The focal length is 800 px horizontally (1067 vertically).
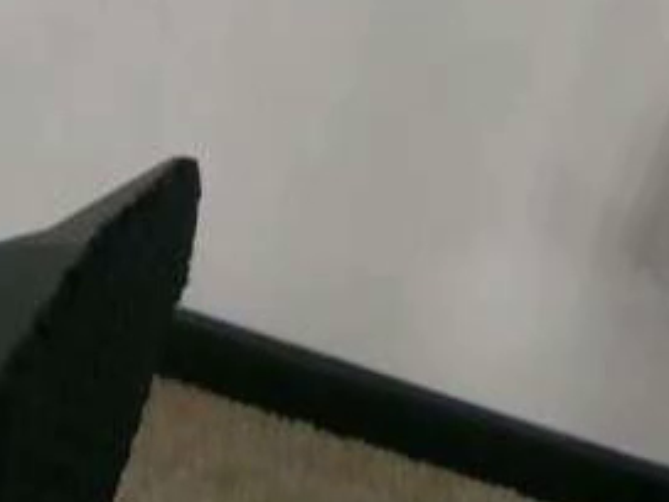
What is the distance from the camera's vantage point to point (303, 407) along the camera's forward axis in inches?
23.64

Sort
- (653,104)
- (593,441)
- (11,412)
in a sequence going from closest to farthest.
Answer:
(11,412), (653,104), (593,441)

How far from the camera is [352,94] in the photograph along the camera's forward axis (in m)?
0.481

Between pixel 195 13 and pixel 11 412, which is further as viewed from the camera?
pixel 195 13

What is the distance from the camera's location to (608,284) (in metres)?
0.514

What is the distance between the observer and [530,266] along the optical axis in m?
0.516

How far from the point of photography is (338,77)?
47.8 centimetres

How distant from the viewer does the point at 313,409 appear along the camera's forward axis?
60.1 centimetres

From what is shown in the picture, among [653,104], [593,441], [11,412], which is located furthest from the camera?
[593,441]

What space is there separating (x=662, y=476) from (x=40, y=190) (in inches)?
18.45

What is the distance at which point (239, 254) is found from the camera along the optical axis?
0.551 m

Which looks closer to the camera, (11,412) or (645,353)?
(11,412)

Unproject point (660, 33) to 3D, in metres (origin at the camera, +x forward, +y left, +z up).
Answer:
(0.428, -0.186, 0.092)

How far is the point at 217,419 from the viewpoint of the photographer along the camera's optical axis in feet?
1.965

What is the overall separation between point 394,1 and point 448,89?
2.04 inches

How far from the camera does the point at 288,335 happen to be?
0.578 m

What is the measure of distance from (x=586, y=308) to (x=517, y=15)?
169 millimetres

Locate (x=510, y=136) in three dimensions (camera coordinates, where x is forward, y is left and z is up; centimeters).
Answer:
(47.5, -10.8, 5.2)

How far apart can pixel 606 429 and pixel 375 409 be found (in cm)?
17.0

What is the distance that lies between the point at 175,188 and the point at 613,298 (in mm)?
452

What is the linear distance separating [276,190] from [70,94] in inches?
5.25

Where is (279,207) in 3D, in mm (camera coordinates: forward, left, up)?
(528, 33, 22)
